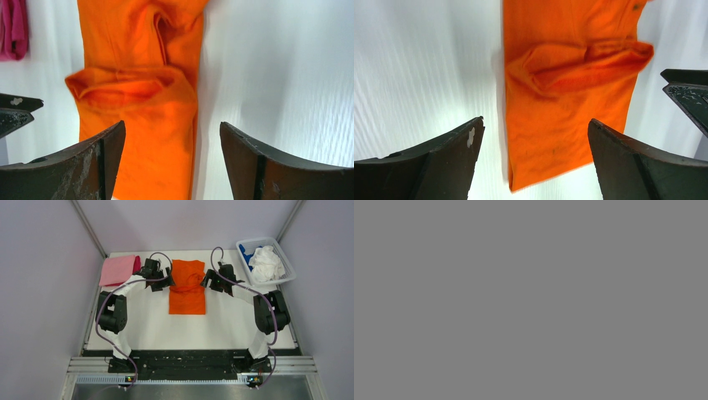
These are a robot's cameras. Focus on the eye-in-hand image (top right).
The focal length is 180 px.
Forward gap along the tool axis between gripper tips and the orange cloth at (562, 62)? In millimetres, please. Answer: approx. 96 mm
What's the horizontal offset of the orange cloth at (562, 62) from the tool tip in this view? In millimetres, please. Answer: 35 mm right
